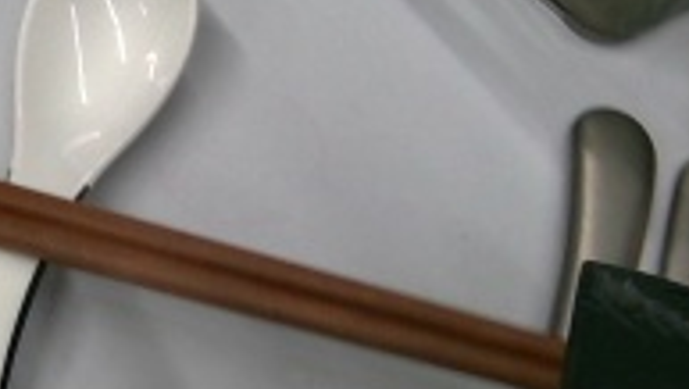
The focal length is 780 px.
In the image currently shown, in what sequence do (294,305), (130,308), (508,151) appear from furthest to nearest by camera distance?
1. (508,151)
2. (130,308)
3. (294,305)

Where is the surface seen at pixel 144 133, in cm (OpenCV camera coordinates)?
(-4.7, -1.4, 18.0)

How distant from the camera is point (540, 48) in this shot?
209mm

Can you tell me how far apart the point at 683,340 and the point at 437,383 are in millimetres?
80

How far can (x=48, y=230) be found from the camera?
0.460 feet

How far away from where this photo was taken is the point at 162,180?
0.174 meters

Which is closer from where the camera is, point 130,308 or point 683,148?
point 130,308

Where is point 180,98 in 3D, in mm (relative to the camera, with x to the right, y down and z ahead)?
(-40, -24, 187)

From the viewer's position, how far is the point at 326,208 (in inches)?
6.88

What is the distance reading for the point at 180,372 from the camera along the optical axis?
14.9 centimetres

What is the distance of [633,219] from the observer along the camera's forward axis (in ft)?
0.585

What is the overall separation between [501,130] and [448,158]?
0.62 inches

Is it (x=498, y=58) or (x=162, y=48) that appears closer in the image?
(x=162, y=48)

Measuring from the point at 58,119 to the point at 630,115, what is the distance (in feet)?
0.421

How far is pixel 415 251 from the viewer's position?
0.563 feet

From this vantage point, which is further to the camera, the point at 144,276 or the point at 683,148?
the point at 683,148

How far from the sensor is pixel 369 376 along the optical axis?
6.07 inches

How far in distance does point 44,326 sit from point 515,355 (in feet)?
0.294

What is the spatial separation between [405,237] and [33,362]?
3.25 inches

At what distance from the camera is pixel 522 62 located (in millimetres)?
205

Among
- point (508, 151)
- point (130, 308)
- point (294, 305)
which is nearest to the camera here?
point (294, 305)

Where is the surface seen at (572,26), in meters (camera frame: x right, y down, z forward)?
(0.055, -0.042, 0.213)
